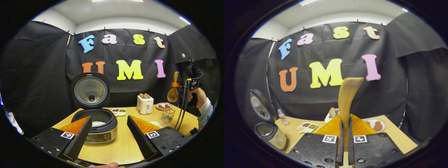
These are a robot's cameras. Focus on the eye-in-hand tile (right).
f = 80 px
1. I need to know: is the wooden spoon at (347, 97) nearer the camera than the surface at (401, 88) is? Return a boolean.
True
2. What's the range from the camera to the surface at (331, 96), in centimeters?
Its depth is about 69.6 centimeters.
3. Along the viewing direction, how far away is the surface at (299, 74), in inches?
Estimated at 28.5 inches.
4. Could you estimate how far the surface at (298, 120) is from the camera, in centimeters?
Estimated at 62.3 centimeters.
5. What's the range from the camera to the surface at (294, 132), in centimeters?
Somewhere near 39.4 centimeters.
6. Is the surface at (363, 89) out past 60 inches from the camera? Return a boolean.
False
